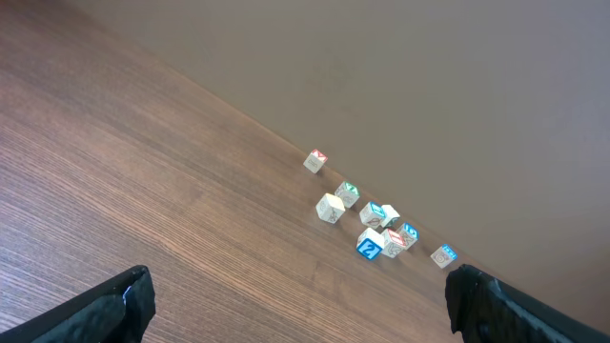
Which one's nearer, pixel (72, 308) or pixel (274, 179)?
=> pixel (72, 308)
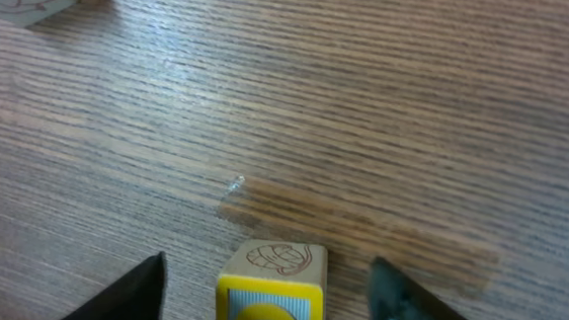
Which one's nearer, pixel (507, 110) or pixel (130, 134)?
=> pixel (507, 110)
